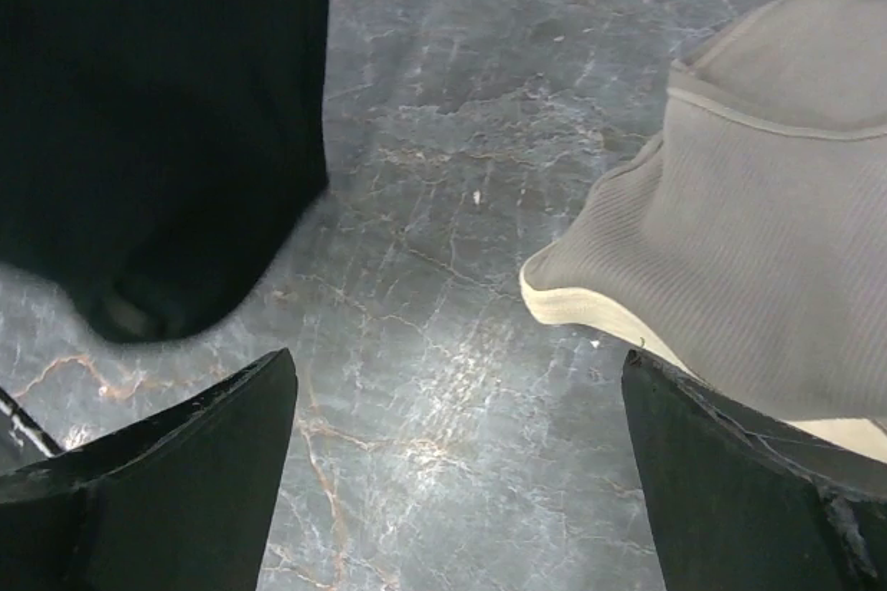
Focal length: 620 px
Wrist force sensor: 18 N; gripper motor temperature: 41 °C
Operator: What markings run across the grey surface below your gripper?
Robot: Pale and brownish marble-like veins
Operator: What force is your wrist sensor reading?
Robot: 18 N
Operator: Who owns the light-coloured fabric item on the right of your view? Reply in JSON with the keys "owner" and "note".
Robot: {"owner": null, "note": "can't tell from the photo"}
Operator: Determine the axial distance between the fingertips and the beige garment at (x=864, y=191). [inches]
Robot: 1.6
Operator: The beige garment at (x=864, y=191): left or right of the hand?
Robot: right
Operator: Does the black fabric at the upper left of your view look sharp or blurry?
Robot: Blurry, especially its lower edge
